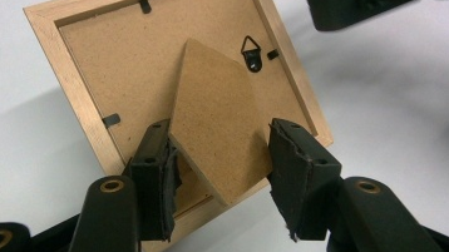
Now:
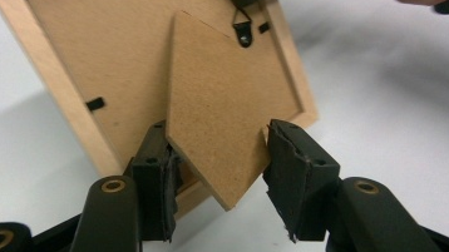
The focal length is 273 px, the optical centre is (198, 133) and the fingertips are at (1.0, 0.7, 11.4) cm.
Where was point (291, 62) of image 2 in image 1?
[301, 86]
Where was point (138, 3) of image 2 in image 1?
[154, 33]
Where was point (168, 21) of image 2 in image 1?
[180, 48]
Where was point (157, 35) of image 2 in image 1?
[170, 60]
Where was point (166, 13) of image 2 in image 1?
[179, 41]
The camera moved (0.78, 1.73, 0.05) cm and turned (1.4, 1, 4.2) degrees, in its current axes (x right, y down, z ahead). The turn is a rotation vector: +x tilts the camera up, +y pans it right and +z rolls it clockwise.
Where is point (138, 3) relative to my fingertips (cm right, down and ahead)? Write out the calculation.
In image 1: (154, 33)
Lens distortion: small
Without the rotation = (154, 33) rotated by (-1.4, -1, -4.2) degrees = (143, 44)
Parallax in y = 44 − 3 = 41 px
Pixels from centre = 44 − 133 = -89 px
Depth = (focal length × move down − pixels from centre × move ahead) ÷ parallax = (273 × 1.73 − (-89) × 0.05) ÷ 41 = (472.29 − (-4.45)) ÷ 41 = 476.74 ÷ 41 = 11.6 cm
Right of the camera = (x − centre x) × depth ÷ focal length = (138 − 198) × 11.6 ÷ 273 = -2.5 cm
Down from the camera = (y − centre y) × depth ÷ focal length = (3 − 133) × 11.6 ÷ 273 = -5.5 cm
From the fingertips = (right, down, depth) − fingertips = (-2.5, -5.5, 11.6) − (1.0, 0.7, 11.4) = (-3.5, -6.2, 0.2) cm
Would the fingertips close on that exact spot? no
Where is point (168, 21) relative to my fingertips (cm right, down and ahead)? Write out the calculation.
In image 1: (180, 48)
Lens distortion: small
Without the rotation = (180, 48) rotated by (-1.4, -1, -4.2) degrees = (169, 57)
Parallax in y = 57 − 21 = 36 px
Pixels from centre = 57 − 133 = -76 px
Depth = (focal length × move down − pixels from centre × move ahead) ÷ parallax = (273 × 1.73 − (-76) × 0.05) ÷ 36 = (472.29 − (-3.8)) ÷ 36 = 476.09 ÷ 36 = 13.2 cm
Right of the camera = (x − centre x) × depth ÷ focal length = (168 − 198) × 13.2 ÷ 273 = -1.5 cm
Down from the camera = (y − centre y) × depth ÷ focal length = (21 − 133) × 13.2 ÷ 273 = -5.4 cm
From the fingertips = (right, down, depth) − fingertips = (-1.5, -5.4, 13.2) − (1.0, 0.7, 11.4) = (-2.5, -6.1, 1.8) cm
Would the fingertips close on that exact spot? no
